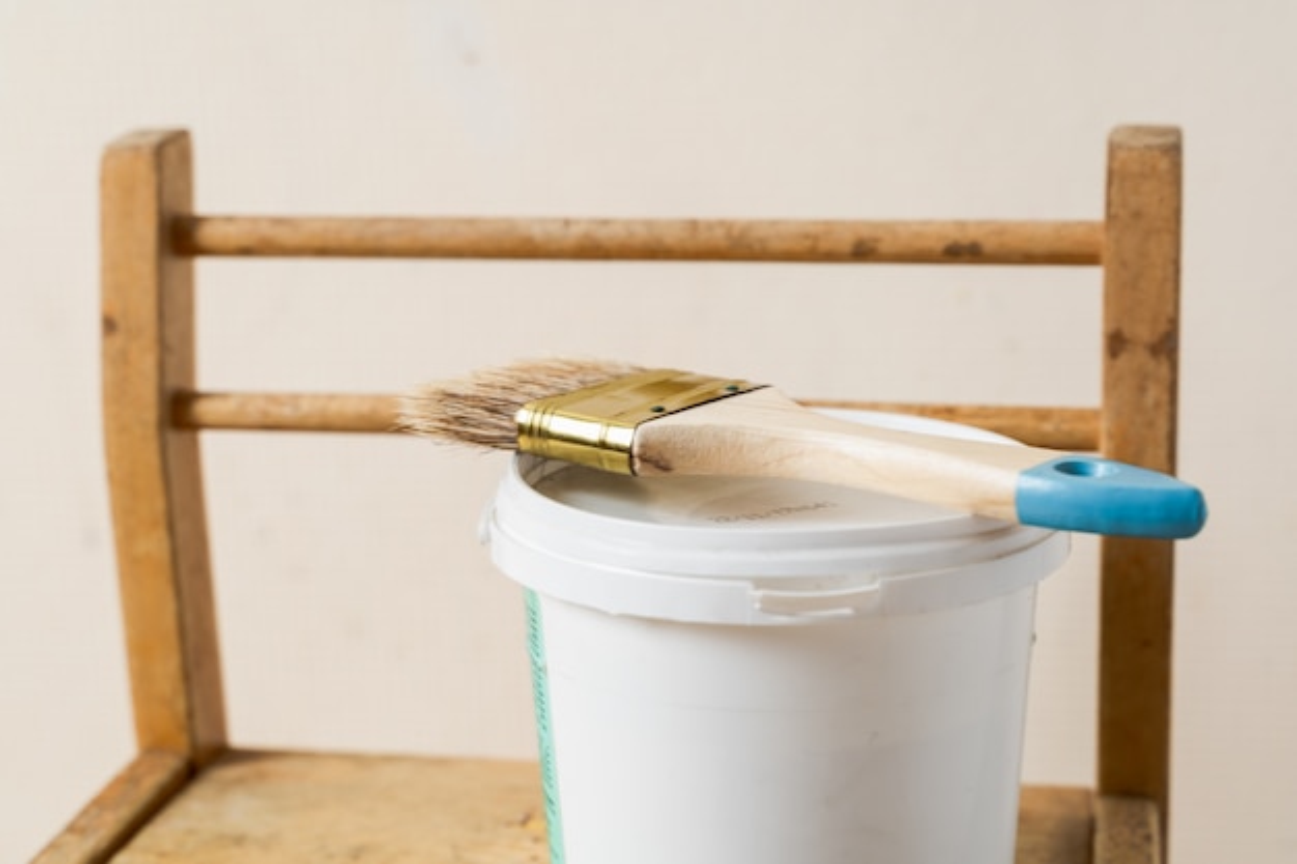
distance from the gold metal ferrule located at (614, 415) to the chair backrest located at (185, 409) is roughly 249 mm
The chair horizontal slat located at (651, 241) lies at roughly 906 mm from the camera.
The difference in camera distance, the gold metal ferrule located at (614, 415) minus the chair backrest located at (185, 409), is -194 mm.
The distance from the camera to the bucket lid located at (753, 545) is 700 mm.
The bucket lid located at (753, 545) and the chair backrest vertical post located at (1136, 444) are 213 mm apart.
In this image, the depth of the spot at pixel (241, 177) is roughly 1178 mm.
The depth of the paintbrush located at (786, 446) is 730 mm.
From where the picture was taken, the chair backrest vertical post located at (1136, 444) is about 865 mm away.
